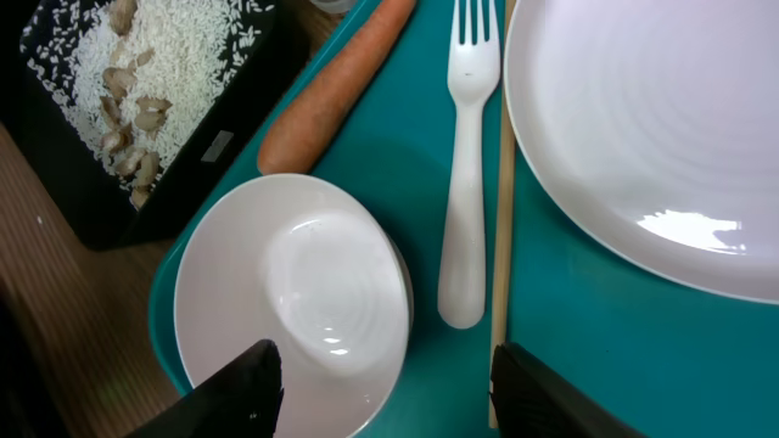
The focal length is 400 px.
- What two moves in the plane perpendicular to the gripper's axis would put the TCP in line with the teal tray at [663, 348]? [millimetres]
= 113 to the right, 44 down
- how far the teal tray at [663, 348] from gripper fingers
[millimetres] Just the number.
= 132
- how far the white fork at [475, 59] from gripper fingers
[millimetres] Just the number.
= 153
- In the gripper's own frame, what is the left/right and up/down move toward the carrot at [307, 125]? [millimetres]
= 41 to the left, 30 up
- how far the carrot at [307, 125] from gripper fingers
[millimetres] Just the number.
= 141
